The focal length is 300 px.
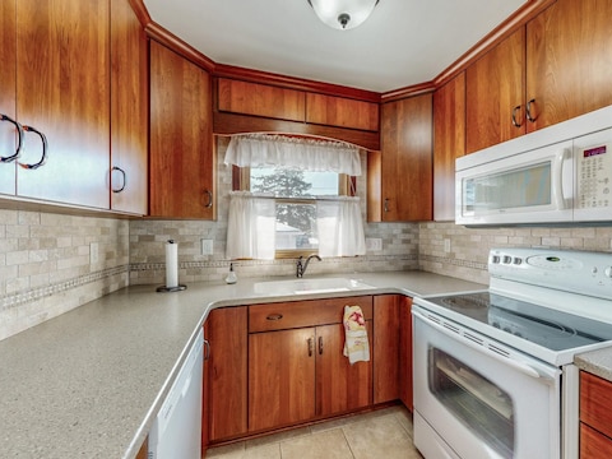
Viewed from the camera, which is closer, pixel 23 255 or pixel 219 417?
pixel 23 255

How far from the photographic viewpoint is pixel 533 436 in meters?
0.96

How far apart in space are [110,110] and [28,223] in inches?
21.4

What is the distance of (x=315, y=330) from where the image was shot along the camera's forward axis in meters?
1.85

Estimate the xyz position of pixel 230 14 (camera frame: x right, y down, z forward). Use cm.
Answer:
(-36, -106, 154)

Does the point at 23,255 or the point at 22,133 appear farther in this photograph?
the point at 23,255

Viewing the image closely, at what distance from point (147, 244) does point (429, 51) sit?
2208mm

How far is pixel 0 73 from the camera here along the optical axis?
0.75m

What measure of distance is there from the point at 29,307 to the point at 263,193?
1.48 m

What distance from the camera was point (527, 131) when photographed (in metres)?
1.35

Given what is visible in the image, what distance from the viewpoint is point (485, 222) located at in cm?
153

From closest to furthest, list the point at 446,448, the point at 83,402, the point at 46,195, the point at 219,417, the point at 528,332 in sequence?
the point at 83,402
the point at 46,195
the point at 528,332
the point at 446,448
the point at 219,417

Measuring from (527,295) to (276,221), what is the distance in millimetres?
1745

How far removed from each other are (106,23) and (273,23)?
0.74 meters

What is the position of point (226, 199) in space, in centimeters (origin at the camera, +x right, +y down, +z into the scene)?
(-59, -23, 237)

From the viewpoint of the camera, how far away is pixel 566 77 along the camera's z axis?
1.18 metres

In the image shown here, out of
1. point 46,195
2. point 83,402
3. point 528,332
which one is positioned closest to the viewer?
point 83,402

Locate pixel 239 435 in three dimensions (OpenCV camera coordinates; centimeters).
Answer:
(-37, 119, 179)

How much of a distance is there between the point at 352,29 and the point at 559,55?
0.97 metres

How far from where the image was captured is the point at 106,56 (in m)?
1.24

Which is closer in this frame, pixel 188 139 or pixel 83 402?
pixel 83 402

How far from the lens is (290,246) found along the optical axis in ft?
8.16

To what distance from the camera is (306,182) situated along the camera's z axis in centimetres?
251
